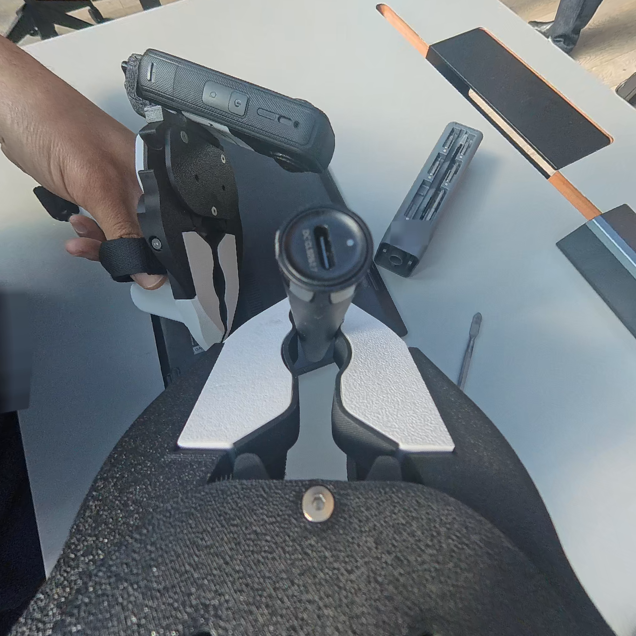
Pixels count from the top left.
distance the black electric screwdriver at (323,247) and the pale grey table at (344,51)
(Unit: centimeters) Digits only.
49.2
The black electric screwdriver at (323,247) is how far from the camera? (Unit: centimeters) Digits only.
4.6
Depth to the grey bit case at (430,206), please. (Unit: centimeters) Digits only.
25.0
